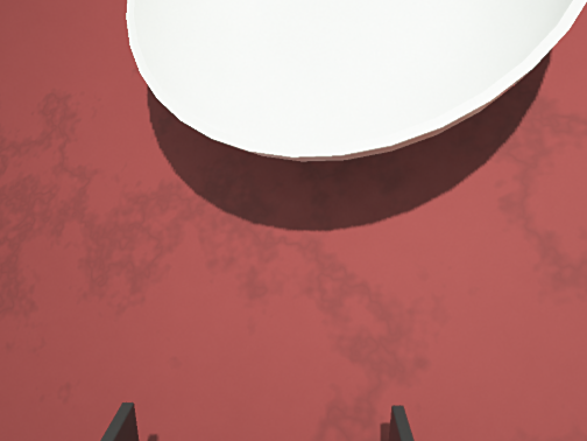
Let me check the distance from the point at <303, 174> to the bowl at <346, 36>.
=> ~58 mm.
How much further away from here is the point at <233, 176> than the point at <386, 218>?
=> ~22 mm.
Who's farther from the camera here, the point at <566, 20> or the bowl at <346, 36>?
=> The bowl at <346, 36>.
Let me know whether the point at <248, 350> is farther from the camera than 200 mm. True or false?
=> False.
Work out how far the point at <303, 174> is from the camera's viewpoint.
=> ~159 mm.
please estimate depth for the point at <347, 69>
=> ~163 mm.
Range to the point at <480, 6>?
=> ~151 mm.
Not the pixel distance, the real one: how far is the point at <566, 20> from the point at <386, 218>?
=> ~73 mm.
